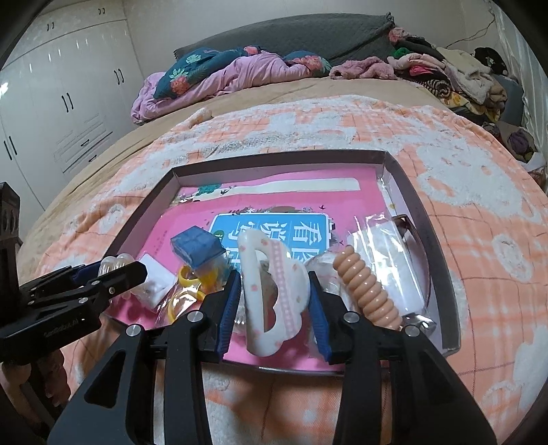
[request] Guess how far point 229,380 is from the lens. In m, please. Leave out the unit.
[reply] 0.115
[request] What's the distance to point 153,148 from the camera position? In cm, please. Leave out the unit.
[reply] 53.3
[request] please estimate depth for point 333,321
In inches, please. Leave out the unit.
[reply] 2.9
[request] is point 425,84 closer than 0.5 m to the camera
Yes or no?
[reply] no
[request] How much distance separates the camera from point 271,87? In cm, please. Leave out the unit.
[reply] 101.2
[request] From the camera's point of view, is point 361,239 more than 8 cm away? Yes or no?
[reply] yes
